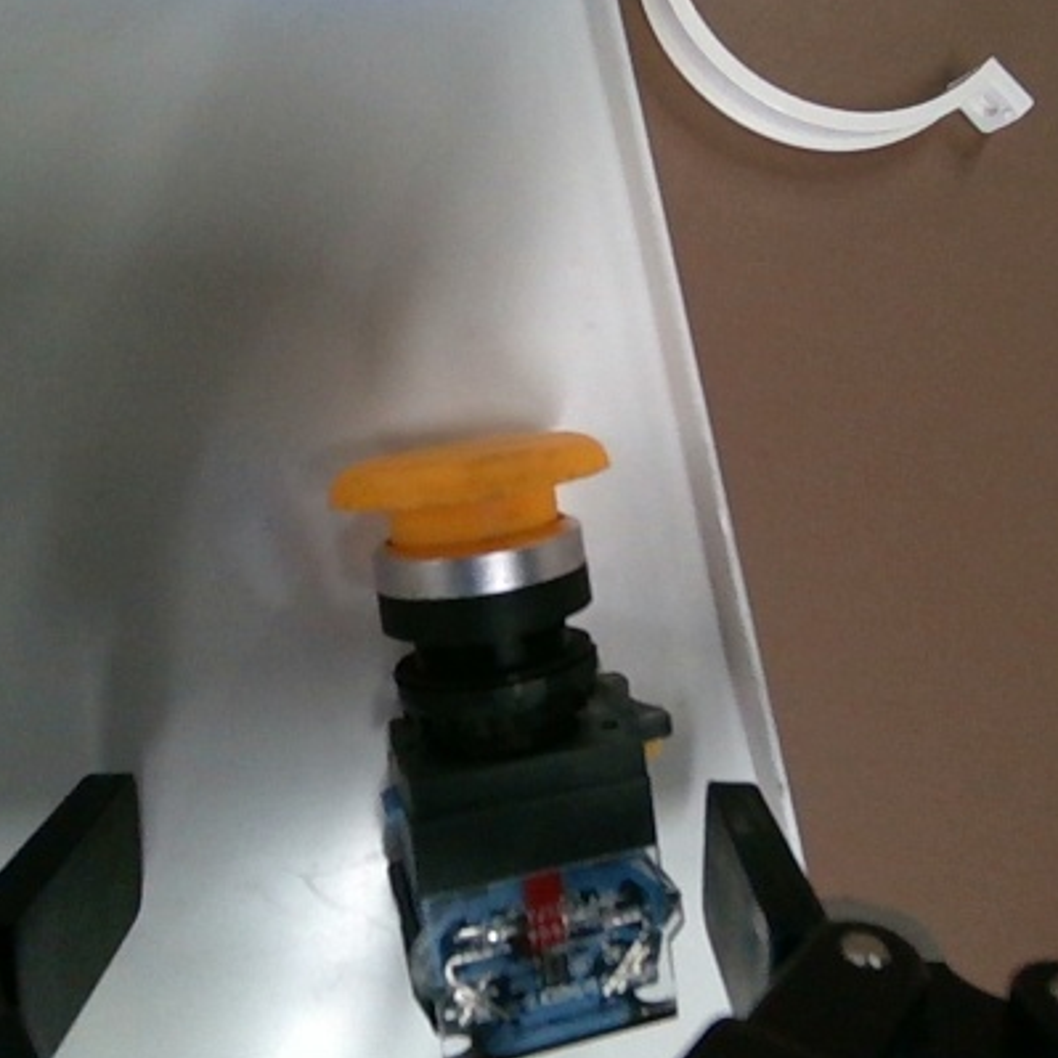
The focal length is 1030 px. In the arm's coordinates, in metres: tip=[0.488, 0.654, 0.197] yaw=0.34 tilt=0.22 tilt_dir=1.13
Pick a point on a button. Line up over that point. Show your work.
Button: at (499, 730)
Spot straight below the gripper: (432, 812)
Gap right in the picture ≈ 0.006 m
Gap up in the picture ≈ 0.019 m
Picture right, in the arm's axes = (cos(yaw), sin(yaw)) = (cos(0.34), sin(0.34)) = (0.943, 0.333)
Picture up, in the arm's axes = (-sin(yaw), cos(yaw)) = (-0.333, 0.943)
Move = gap right * picture right + gap up * picture up = 0.006 * (0.943, 0.333) + 0.019 * (-0.333, 0.943) = (-0.001, 0.020) m
Goal = tip + move = (0.488, 0.654) + (-0.001, 0.020) = (0.487, 0.674) m
Distance to move = sqrt((-0.001)^2 + 0.020^2) = 0.02002 m
Lined up already (within 0.02 m)? 0.02002 >= 0.02, so no
